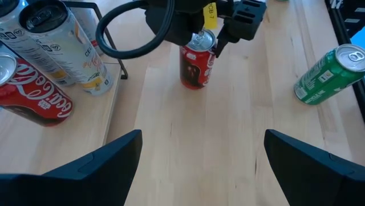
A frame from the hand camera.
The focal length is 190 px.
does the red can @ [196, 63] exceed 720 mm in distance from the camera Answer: No.
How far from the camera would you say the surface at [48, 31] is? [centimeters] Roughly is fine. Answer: 21
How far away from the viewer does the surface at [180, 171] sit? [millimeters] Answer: 335
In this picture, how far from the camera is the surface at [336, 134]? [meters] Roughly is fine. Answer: 0.37
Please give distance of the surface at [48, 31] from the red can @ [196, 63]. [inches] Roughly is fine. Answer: 8
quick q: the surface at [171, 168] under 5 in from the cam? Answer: No.
